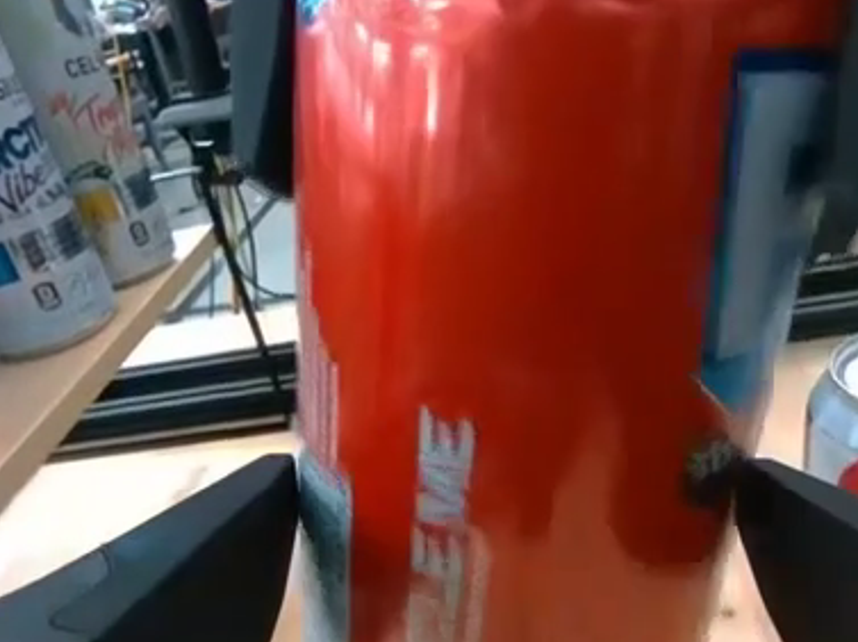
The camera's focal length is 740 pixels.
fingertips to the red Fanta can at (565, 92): 6 cm.
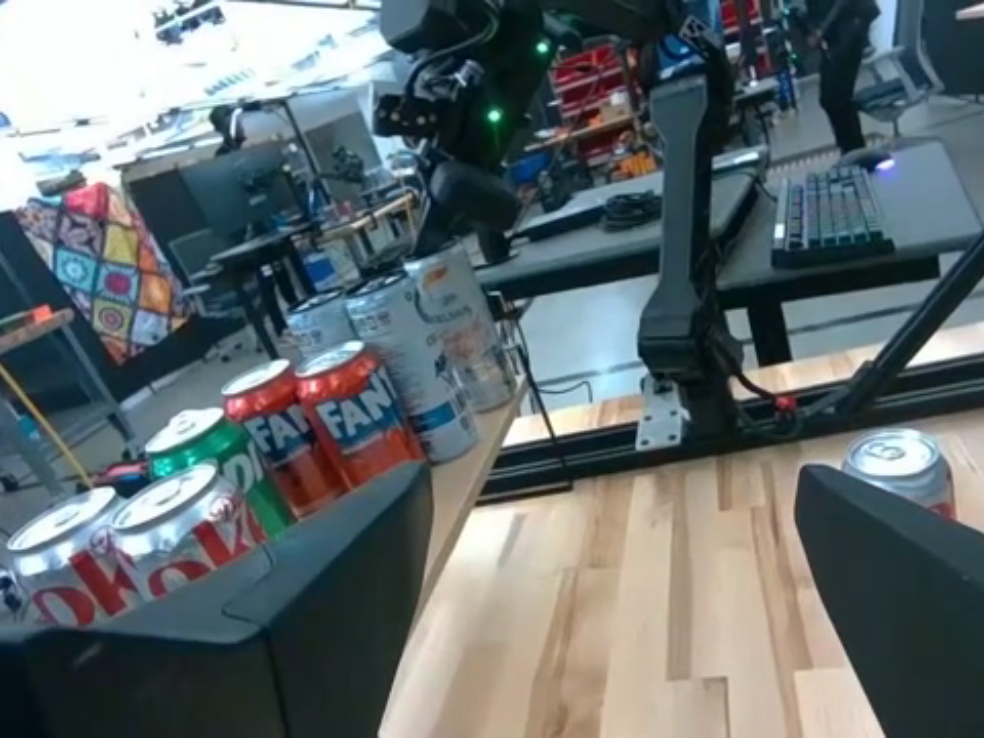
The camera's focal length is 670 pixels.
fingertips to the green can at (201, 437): 40 cm.
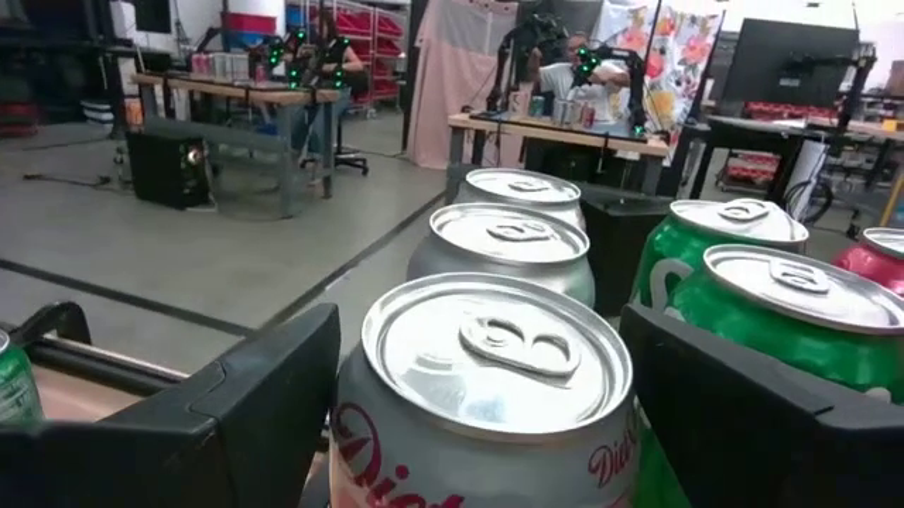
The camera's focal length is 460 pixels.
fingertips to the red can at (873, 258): 18 cm.
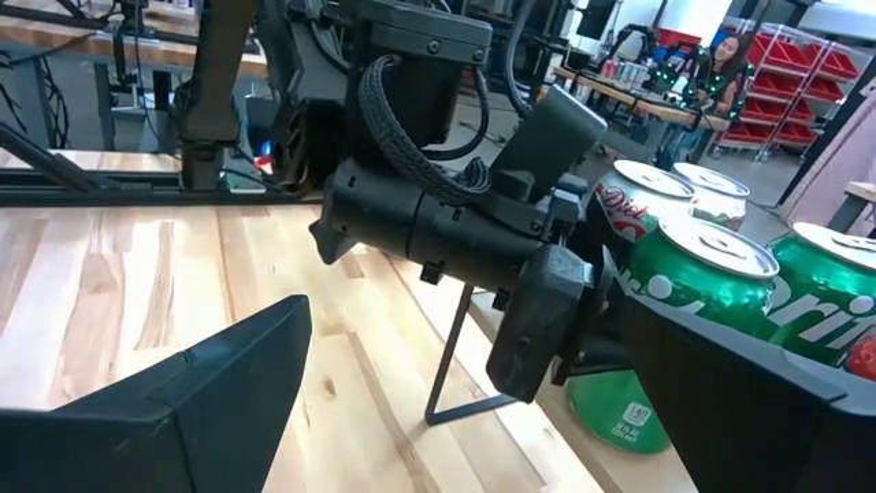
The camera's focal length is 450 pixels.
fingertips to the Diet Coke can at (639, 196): 20 cm.
